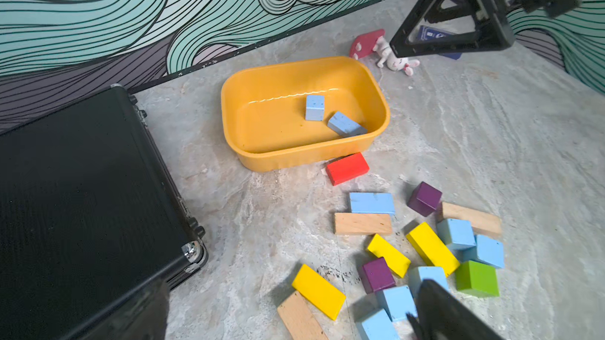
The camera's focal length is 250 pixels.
**Question:** So is the yellow tub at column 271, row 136 left of the fingers, or right of them?
**Answer:** Left

**Question:** Determine whether the blue cube at column 456, row 233 or the blue brick at column 379, row 335 is closer to the gripper's fingertip.
**Answer:** The blue brick

**Question:** how far do the fingers have to go forward to get to the yellow tub
**Answer:** 31.9 cm

